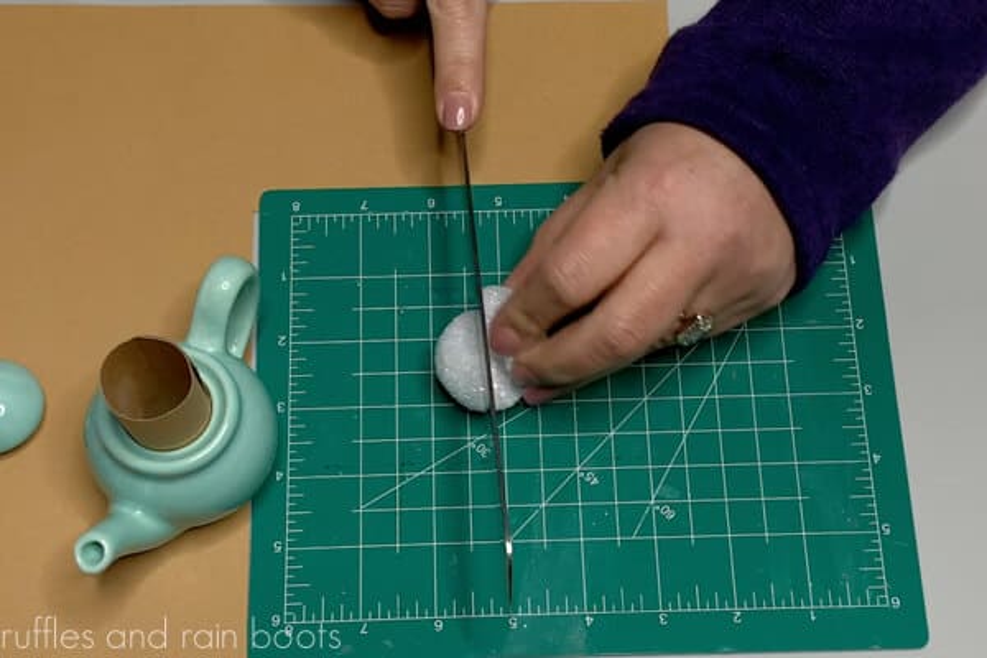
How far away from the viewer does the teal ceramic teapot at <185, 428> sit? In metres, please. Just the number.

0.495

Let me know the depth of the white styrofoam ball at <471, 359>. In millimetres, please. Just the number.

554

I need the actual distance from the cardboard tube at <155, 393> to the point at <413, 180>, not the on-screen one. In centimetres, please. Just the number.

14.5

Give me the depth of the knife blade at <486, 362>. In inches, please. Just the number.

21.3

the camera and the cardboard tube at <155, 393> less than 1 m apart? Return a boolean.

True

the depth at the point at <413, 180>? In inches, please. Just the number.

23.3

